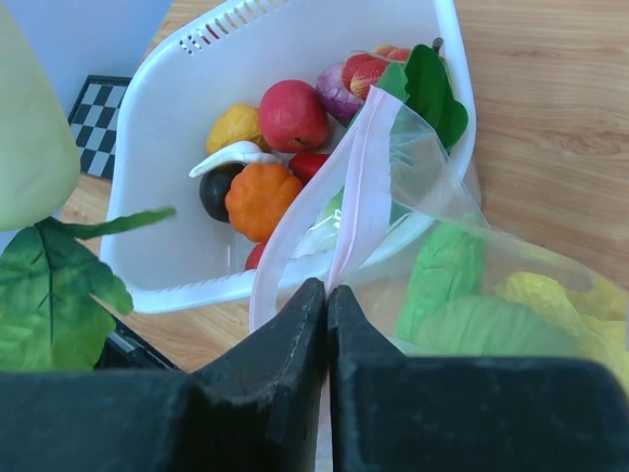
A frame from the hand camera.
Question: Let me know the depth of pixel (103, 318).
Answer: 24.4 centimetres

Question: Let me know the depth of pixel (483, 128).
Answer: 43.4 centimetres

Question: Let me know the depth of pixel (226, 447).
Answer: 5.0 centimetres

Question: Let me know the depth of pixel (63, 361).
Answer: 23.0 centimetres

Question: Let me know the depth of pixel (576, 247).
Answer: 35.9 centimetres

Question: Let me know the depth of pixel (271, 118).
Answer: 49.2 centimetres

